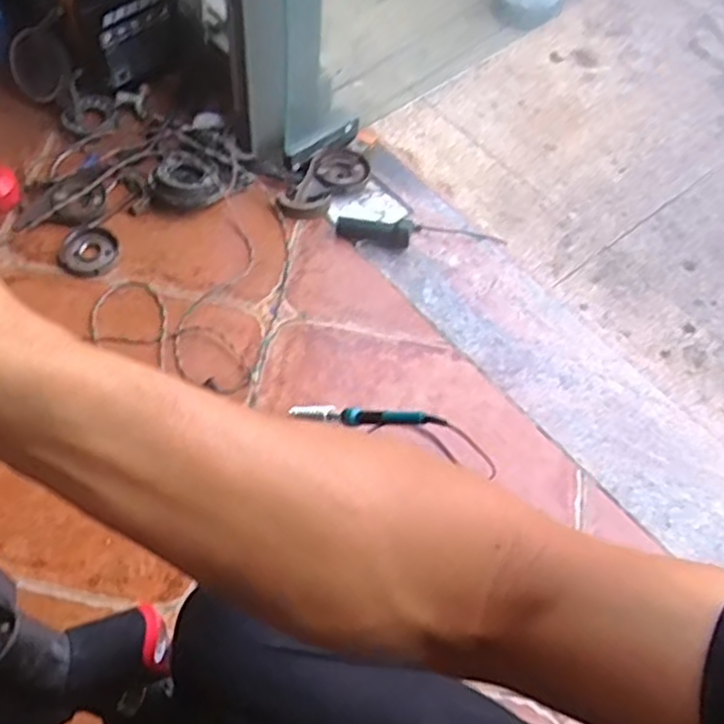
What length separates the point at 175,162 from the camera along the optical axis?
1237 millimetres

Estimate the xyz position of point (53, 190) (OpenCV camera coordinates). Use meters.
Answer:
(-0.531, -0.296, 1.233)

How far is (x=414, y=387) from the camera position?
44.20 inches

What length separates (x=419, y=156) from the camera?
1429 millimetres

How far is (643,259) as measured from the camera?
1372mm

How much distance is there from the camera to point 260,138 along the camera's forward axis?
124.2 cm

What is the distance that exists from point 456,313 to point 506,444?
0.744ft

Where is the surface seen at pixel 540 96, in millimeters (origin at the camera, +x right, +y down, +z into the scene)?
(354, -529, 1513)

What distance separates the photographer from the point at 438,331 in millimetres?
1175

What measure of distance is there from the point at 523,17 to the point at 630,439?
972 millimetres

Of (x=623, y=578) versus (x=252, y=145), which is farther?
(x=252, y=145)

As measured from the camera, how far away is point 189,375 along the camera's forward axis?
108.5cm

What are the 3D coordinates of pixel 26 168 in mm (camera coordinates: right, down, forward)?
(-584, -337, 1243)

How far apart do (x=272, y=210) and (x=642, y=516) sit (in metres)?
0.74

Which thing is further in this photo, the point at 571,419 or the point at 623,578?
the point at 571,419

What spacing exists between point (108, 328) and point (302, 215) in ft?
1.23

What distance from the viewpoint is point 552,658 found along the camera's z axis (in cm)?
27.1

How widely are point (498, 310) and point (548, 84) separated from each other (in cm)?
60.4

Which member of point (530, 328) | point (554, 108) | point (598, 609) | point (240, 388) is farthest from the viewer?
point (554, 108)

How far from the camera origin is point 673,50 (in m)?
1.63

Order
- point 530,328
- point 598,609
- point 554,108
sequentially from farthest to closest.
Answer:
1. point 554,108
2. point 530,328
3. point 598,609

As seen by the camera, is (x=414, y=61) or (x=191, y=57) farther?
(x=414, y=61)

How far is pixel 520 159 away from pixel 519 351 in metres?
0.47
